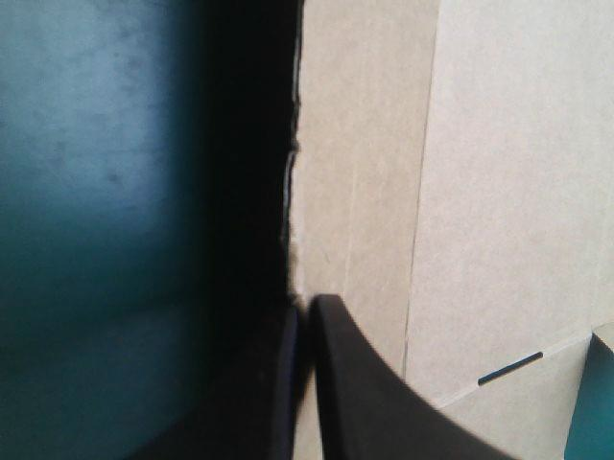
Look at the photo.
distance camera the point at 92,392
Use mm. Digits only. 126
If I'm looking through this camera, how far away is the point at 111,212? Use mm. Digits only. 121
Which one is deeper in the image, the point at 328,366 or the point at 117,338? point at 117,338
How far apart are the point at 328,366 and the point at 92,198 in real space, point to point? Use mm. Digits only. 72
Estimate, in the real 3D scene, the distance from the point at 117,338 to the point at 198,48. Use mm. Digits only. 80
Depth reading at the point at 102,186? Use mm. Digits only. 118
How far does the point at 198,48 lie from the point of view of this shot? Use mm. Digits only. 125
